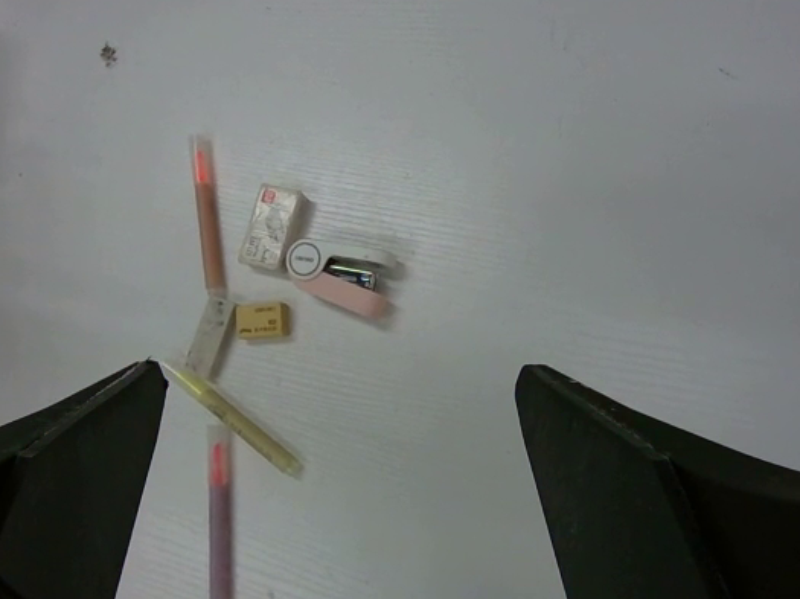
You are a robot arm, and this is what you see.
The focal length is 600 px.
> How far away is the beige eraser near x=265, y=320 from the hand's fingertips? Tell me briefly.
About 24.1 cm straight-line.
